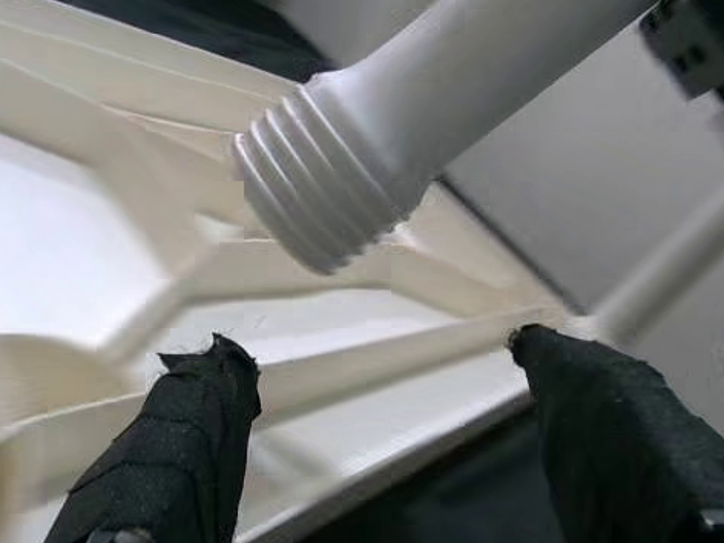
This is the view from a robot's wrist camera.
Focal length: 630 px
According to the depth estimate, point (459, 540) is 10.1 inches from the camera.
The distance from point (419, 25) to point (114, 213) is 6.9 inches.
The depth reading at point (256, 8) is 32.6 inches.
